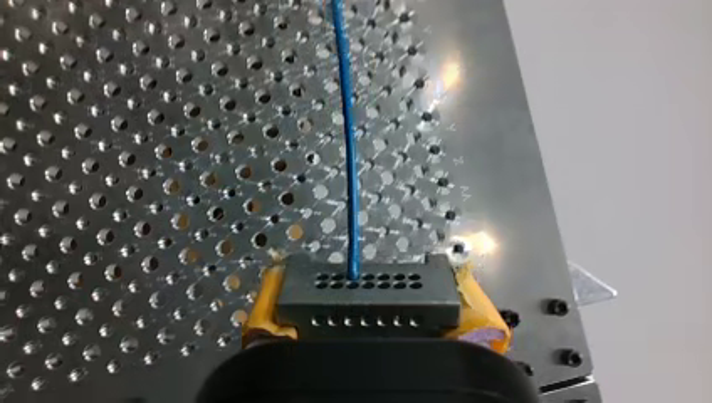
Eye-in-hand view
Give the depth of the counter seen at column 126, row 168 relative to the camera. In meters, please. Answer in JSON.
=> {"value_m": 0.280}
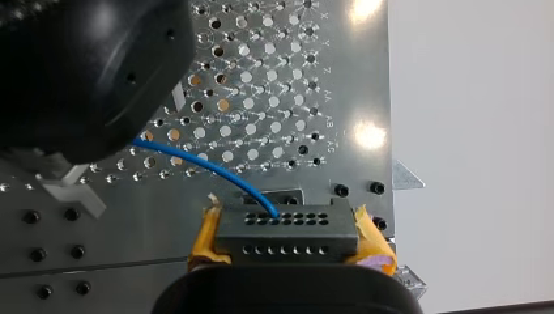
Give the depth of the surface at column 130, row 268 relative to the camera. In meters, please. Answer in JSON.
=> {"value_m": 0.315}
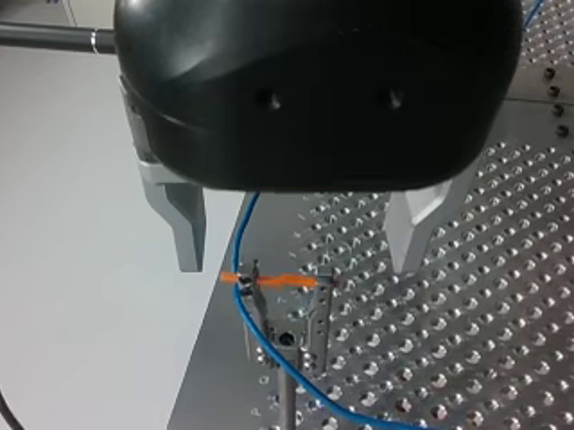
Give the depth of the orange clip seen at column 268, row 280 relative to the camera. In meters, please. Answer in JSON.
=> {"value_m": 0.185}
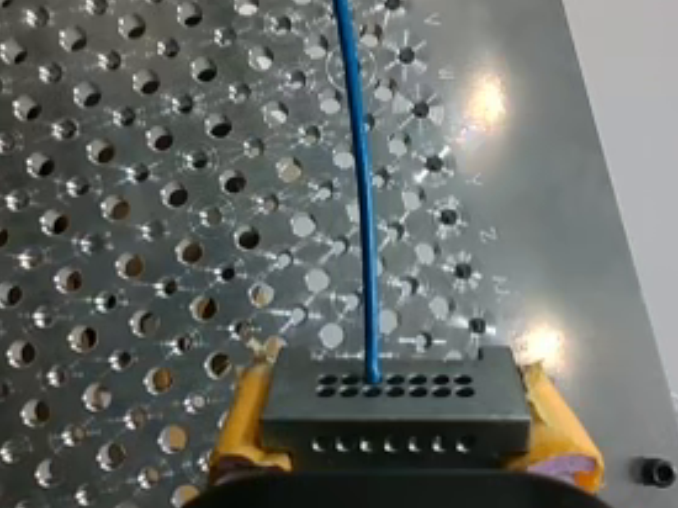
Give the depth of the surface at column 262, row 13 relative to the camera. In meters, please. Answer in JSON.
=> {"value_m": 0.268}
